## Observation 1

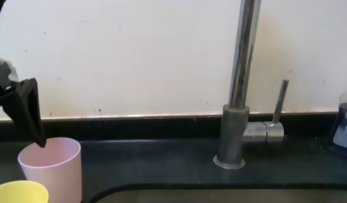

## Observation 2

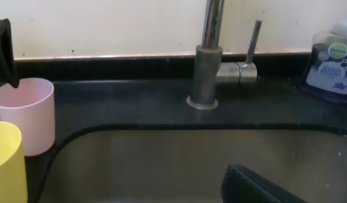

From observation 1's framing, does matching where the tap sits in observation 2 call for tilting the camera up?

no

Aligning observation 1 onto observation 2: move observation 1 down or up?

up

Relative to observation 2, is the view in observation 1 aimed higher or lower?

higher

